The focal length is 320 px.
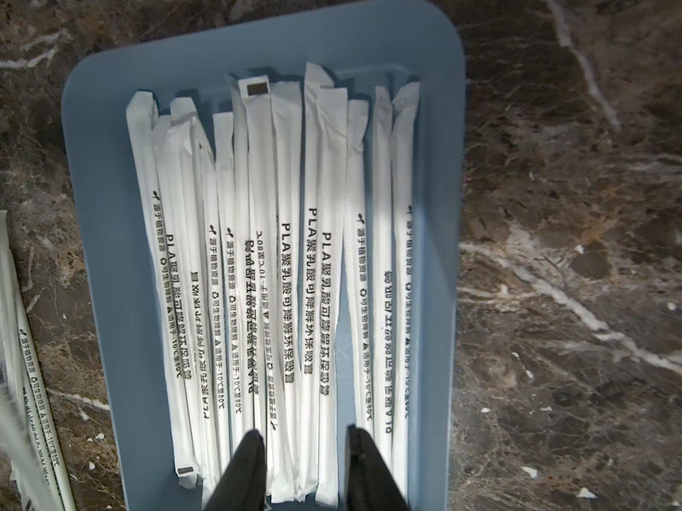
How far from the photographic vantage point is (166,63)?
0.481 ft

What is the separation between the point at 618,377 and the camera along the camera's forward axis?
7.11 inches

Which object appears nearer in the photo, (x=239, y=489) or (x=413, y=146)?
(x=239, y=489)

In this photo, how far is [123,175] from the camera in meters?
0.168

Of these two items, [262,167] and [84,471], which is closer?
[262,167]

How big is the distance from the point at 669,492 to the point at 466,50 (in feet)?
0.763

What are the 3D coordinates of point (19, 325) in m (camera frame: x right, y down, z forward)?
(-0.247, 0.050, 0.218)

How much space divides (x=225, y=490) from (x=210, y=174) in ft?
0.493

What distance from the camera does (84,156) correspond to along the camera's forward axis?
0.504 feet

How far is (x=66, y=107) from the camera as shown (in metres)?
0.145

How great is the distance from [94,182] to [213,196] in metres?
0.061

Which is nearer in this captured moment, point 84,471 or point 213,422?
point 213,422

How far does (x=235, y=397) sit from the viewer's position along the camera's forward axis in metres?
0.197

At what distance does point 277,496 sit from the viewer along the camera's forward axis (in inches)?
8.14

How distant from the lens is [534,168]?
16.8cm

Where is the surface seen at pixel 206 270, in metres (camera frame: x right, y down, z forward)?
(-0.083, 0.009, 0.190)

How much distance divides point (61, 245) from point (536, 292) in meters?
0.301

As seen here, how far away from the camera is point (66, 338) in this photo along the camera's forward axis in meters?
0.221

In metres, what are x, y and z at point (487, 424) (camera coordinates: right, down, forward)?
(0.080, 0.089, 0.193)

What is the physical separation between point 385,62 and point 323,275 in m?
0.104

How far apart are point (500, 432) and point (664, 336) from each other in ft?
0.290

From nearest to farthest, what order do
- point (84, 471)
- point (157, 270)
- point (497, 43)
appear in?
point (497, 43)
point (157, 270)
point (84, 471)

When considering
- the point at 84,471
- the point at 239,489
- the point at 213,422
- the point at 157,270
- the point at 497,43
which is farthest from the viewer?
the point at 84,471
